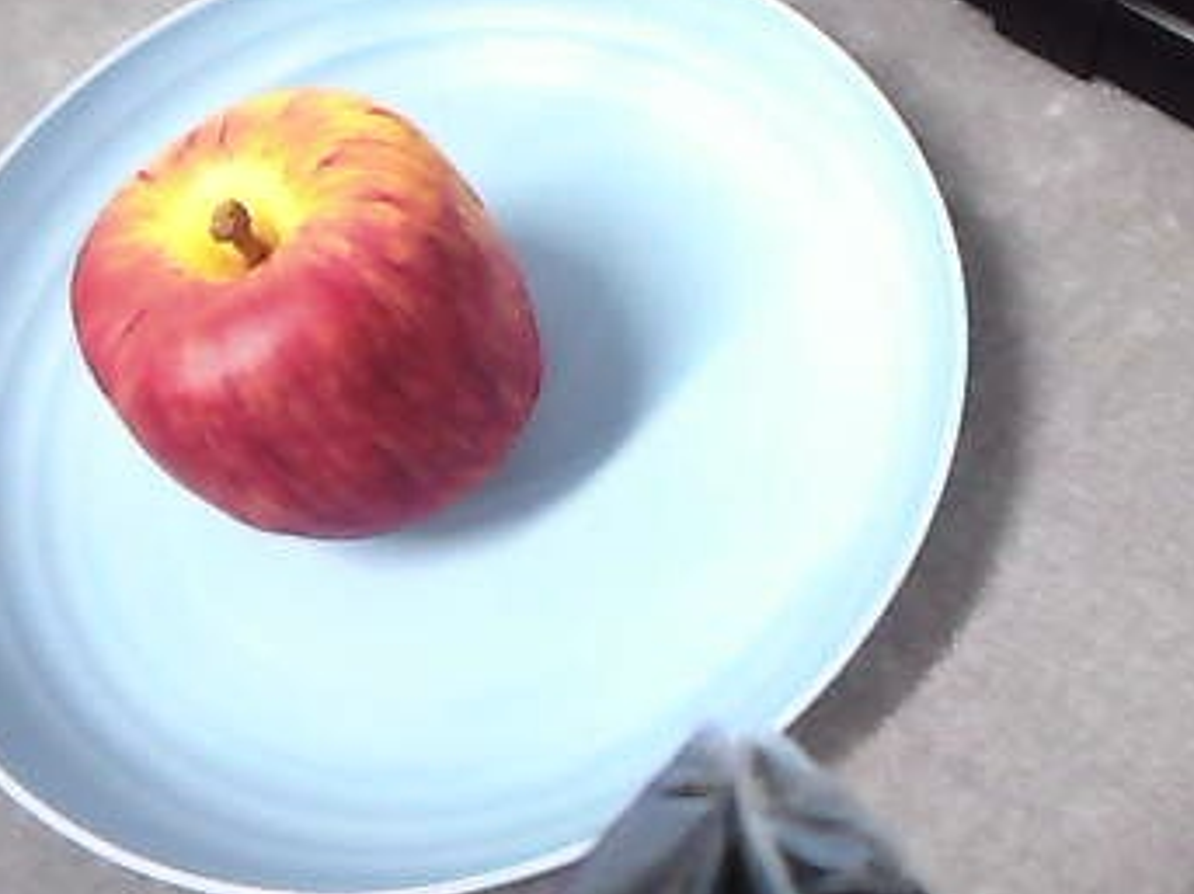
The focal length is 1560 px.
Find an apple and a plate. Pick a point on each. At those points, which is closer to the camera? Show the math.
Apple: pixel (304, 311), depth ≈ 23.8 cm
Plate: pixel (708, 443), depth ≈ 29.7 cm
Compare the depths: 23.8 < 29.7
Closer to the camera: apple
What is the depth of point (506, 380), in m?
0.268
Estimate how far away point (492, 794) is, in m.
0.267
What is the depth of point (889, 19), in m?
0.341
